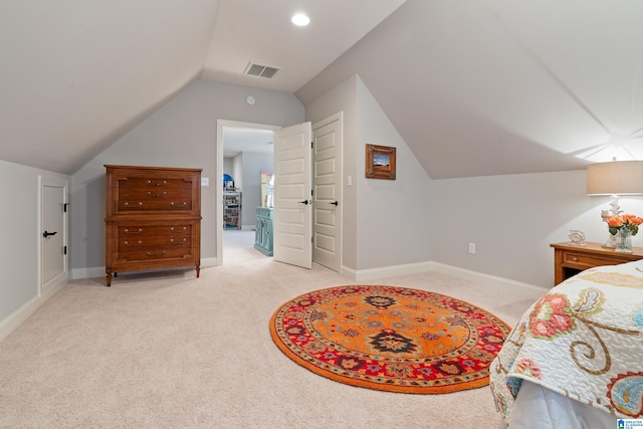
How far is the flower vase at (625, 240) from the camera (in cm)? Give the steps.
Edge pixels: (625, 228), (624, 252)
Real size ≈ 17.6 cm
Size in pixels = sqrt((625 - 624)^2 + (252 - 228)^2) = 24 px
Focal length ≈ 310 px
Distance = focal length * real size / size in pixels = 310 * 17.6 / 24 = 227.3 cm
